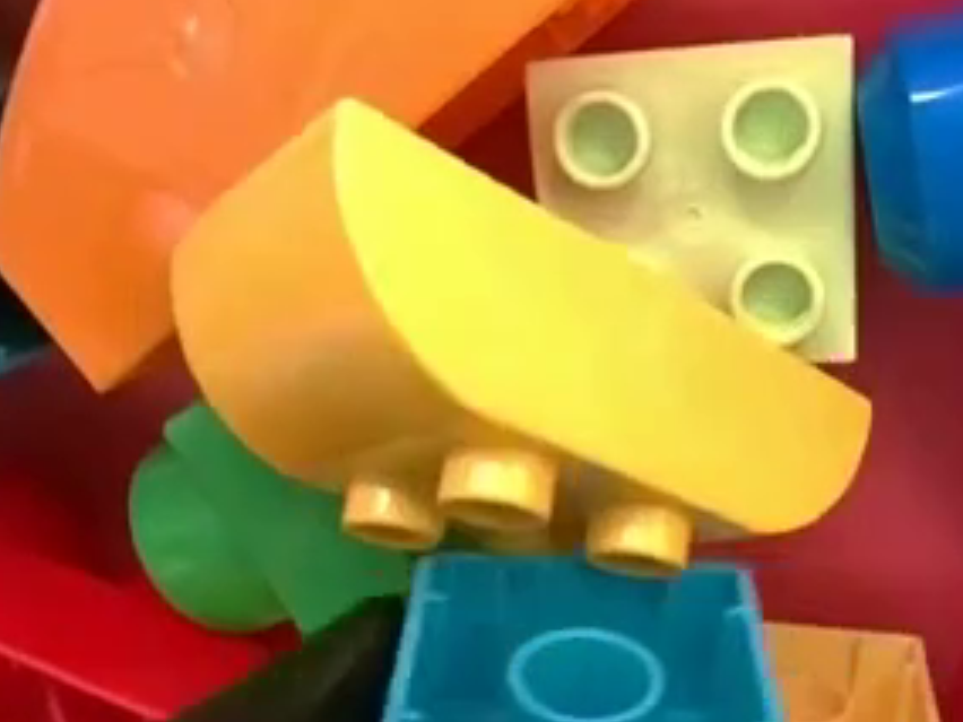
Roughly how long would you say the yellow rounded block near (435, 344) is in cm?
5.3 centimetres
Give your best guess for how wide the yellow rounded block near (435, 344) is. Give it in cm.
3.2 centimetres
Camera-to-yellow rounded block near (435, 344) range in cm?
8.3 centimetres
